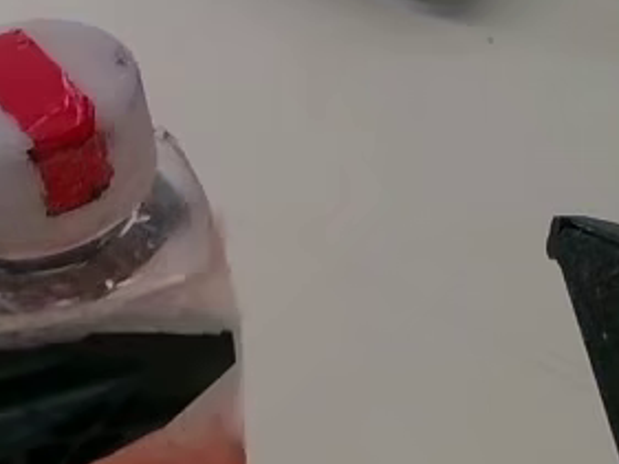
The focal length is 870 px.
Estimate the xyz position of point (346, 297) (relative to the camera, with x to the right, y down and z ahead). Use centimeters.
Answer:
(1.5, 2.8, 37.9)

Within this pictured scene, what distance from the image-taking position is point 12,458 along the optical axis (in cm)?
12.1

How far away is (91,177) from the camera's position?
0.365 ft

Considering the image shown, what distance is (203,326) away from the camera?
13.0 cm

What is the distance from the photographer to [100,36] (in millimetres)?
120

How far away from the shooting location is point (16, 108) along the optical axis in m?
0.108

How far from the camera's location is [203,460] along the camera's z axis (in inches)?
6.43

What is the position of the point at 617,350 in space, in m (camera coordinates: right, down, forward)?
(0.031, 0.012, 0.097)

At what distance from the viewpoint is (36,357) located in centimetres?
12.0

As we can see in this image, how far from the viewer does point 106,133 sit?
0.110 meters

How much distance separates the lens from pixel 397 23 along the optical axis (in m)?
0.576

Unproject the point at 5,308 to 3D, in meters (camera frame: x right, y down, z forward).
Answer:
(-0.043, 0.011, 0.119)
